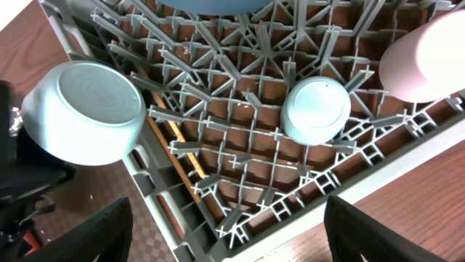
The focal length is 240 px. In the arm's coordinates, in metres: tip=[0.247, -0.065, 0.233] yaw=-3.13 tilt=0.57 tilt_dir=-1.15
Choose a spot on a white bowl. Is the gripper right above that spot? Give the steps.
White bowl: pixel (315, 111)
Where the gripper would land: (273, 171)
Gap right in the picture: about 0.046 m
Gap up in the picture: about 0.063 m
Picture right, in the arm's axes = (cos(yaw), sin(yaw)) = (cos(-3.13), sin(-3.13)) = (-1.000, -0.012)
Picture up, in the arm's axes = (-sin(yaw), cos(yaw)) = (0.012, -1.000)
Move = gap right * picture right + gap up * picture up = 0.046 * (-1.000, -0.012) + 0.063 * (0.012, -1.000) = (-0.045, -0.064) m
Goal = tip + move = (0.247, -0.065) + (-0.045, -0.064) = (0.202, -0.129) m
Distance to move = sqrt((-0.045)^2 + (-0.064)^2) = 0.078 m
Lined up (within 0.02 m)? 0.078 >= 0.02, so no
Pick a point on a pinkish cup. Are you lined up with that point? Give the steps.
Pinkish cup: pixel (422, 68)
Where the gripper would land: (273, 171)
Gap right in the picture: about 0.125 m
Gap up in the picture: about 0.092 m
Picture right, in the arm's axes = (cos(yaw), sin(yaw)) = (cos(-3.13), sin(-3.13)) = (-1.000, -0.012)
Picture up, in the arm's axes = (-sin(yaw), cos(yaw)) = (0.012, -1.000)
Move = gap right * picture right + gap up * picture up = 0.125 * (-1.000, -0.012) + 0.092 * (0.012, -1.000) = (-0.124, -0.093) m
Goal = tip + move = (0.247, -0.065) + (-0.124, -0.093) = (0.123, -0.158) m
Distance to move = sqrt((-0.124)^2 + (-0.093)^2) = 0.155 m
Lined up (within 0.02 m)? 0.155 >= 0.02, so no
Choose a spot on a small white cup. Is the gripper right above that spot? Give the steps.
Small white cup: pixel (83, 108)
Where the gripper would land: (273, 171)
Gap right in the picture: about -0.166 m
Gap up in the picture: about 0.066 m
Picture right, in the arm's axes = (cos(yaw), sin(yaw)) = (cos(-3.13), sin(-3.13)) = (-1.000, -0.012)
Picture up, in the arm's axes = (-sin(yaw), cos(yaw)) = (0.012, -1.000)
Move = gap right * picture right + gap up * picture up = -0.166 * (-1.000, -0.012) + 0.066 * (0.012, -1.000) = (0.167, -0.064) m
Goal = tip + move = (0.247, -0.065) + (0.167, -0.064) = (0.414, -0.129) m
Distance to move = sqrt(0.167^2 + (-0.064)^2) = 0.179 m
Lined up (within 0.02 m)? 0.179 >= 0.02, so no
